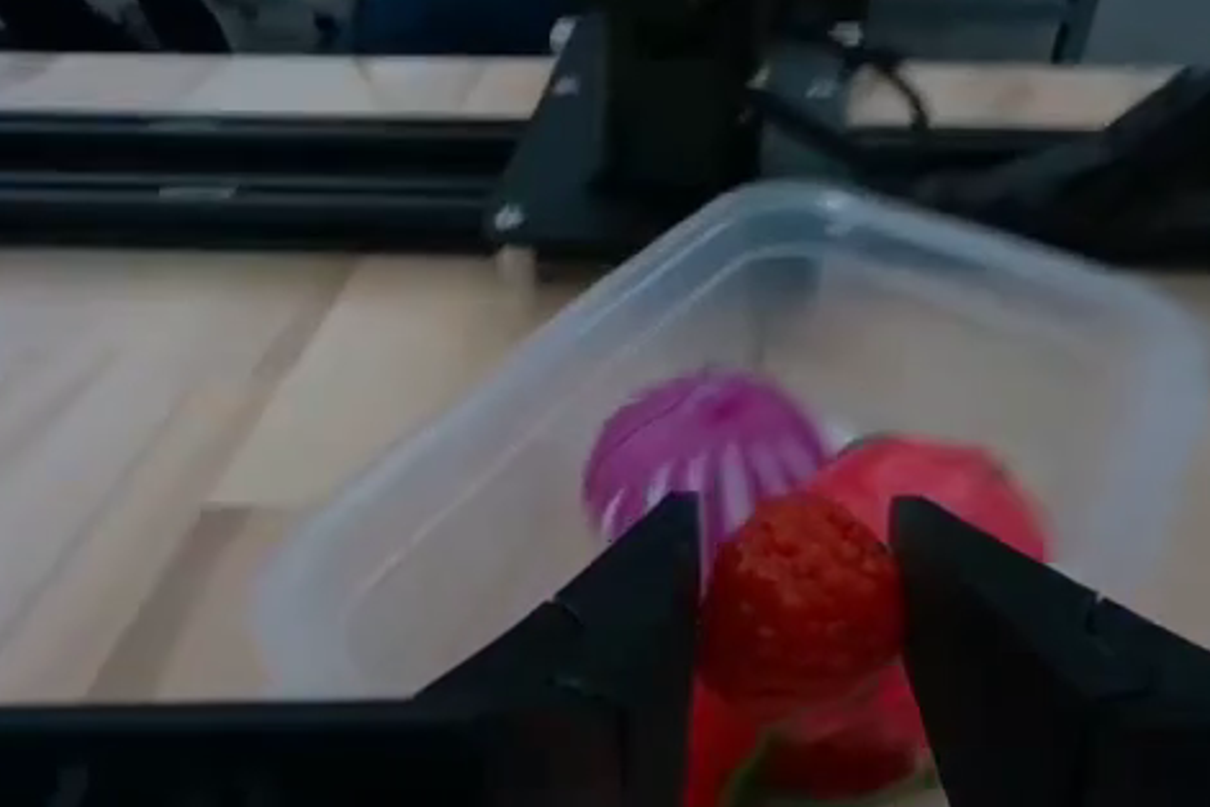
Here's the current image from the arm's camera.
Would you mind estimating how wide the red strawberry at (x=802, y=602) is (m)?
0.025 m

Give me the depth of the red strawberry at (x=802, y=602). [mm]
92 mm

